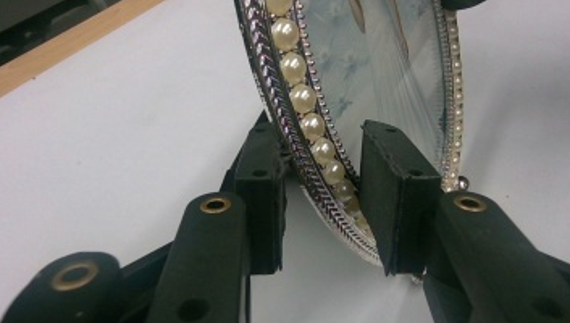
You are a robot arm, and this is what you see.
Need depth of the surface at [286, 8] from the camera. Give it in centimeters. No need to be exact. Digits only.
9
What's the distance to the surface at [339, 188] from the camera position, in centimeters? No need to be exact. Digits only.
10
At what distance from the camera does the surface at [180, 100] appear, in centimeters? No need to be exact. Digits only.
27
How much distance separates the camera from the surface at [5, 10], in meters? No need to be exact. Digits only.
1.43
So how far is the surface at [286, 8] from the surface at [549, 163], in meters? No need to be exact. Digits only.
0.19
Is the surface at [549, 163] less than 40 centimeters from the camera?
yep
